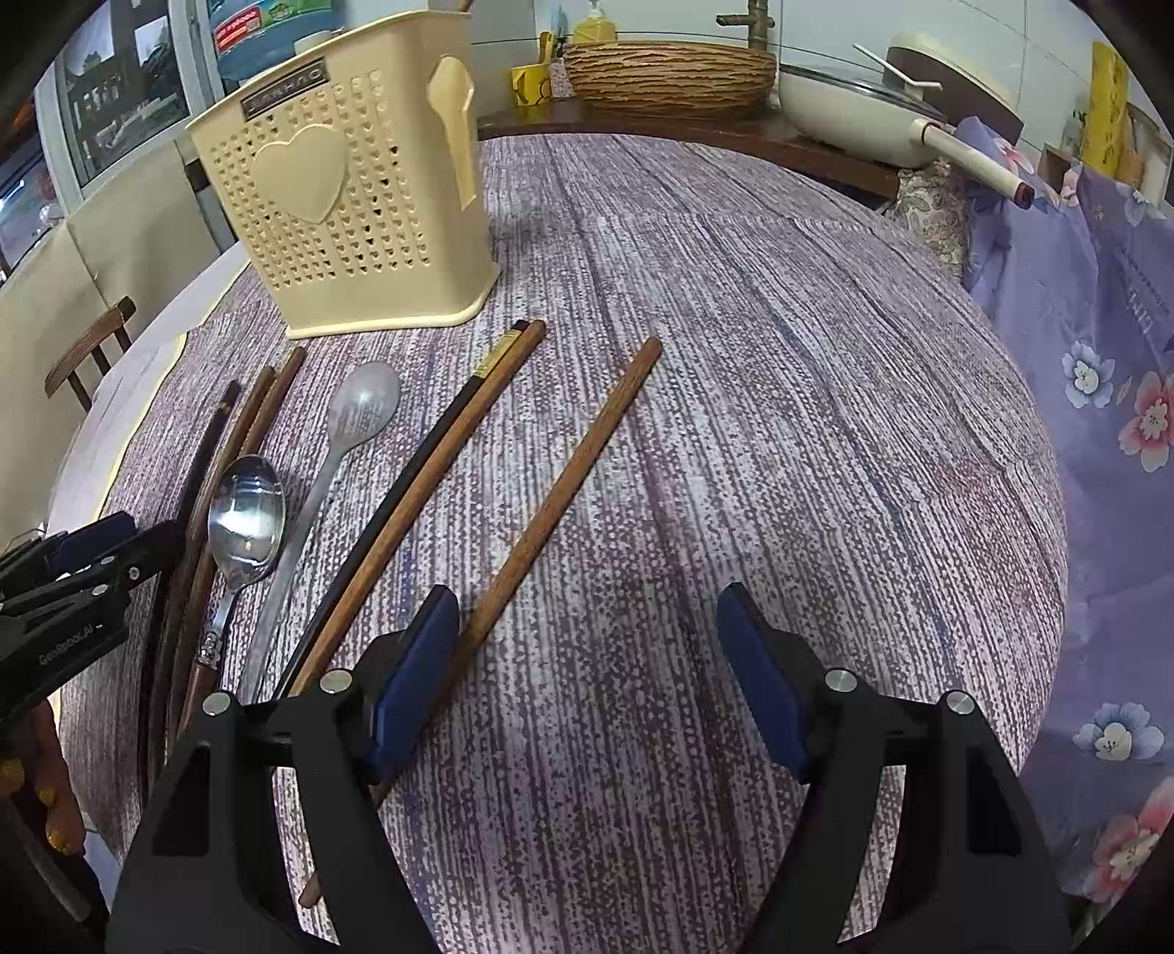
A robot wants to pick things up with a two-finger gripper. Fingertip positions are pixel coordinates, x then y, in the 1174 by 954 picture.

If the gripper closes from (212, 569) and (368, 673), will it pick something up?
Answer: No

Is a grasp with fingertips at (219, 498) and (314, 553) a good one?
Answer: Yes

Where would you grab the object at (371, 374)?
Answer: [[211, 492], [332, 561]]

